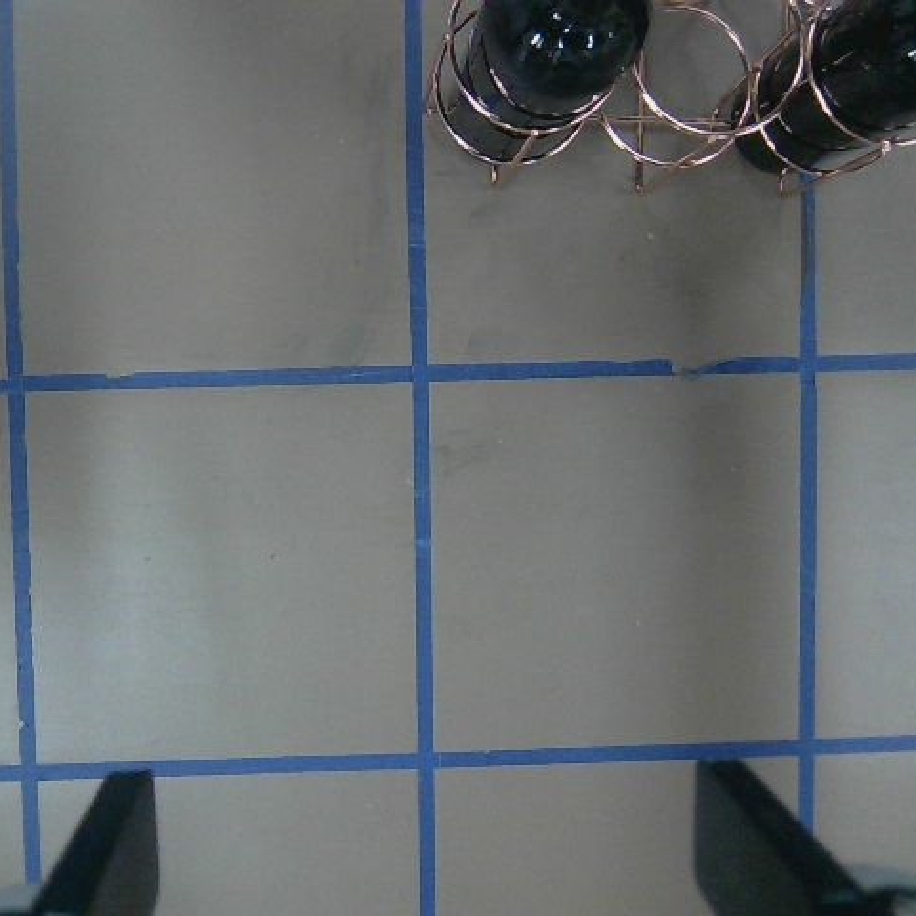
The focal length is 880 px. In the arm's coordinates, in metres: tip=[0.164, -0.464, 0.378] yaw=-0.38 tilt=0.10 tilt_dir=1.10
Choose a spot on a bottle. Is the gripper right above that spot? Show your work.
Bottle: pixel (886, 56)
Where the gripper would land: (371, 557)
Offset right in the picture ≈ 0.221 m
Offset up in the picture ≈ 0.231 m
Picture right, in the arm's axes = (cos(yaw), sin(yaw)) = (cos(-0.38), sin(-0.38)) = (0.929, -0.371)
Picture up, in the arm's axes = (-sin(yaw), cos(yaw)) = (0.371, 0.929)
Move = offset right × picture right + offset up × picture up = 0.221 × (0.929, -0.371) + 0.231 × (0.371, 0.929) = (0.291, 0.133) m
Goal = tip + move = (0.164, -0.464) + (0.291, 0.133) = (0.455, -0.331) m
Length of the move = √(0.291² + 0.133²) = 0.320 m
Lined up (within 0.02 m)? 0.320 ≥ 0.02, so no
